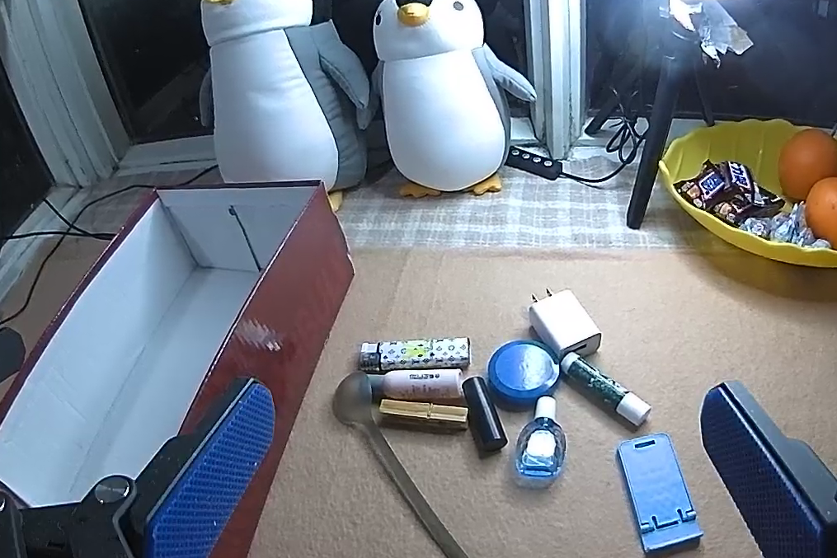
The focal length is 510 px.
Input: Find which of the white charger at pixel (558, 319) and the box at pixel (215, 286) lies farther from the camera.
Output: box
Input: How wide must the gripper open to fit around the white charger at pixel (558, 319) in centimeters? Just the number.
Output: 3.8
Input: How far is the box at pixel (215, 286) to the small blue bottle at pixel (540, 446) in centimeters? Just the number.
Output: 33.8
Input: What's the camera depth reading for the small blue bottle at pixel (540, 446) in centimeters? Just the number.
Output: 28.9
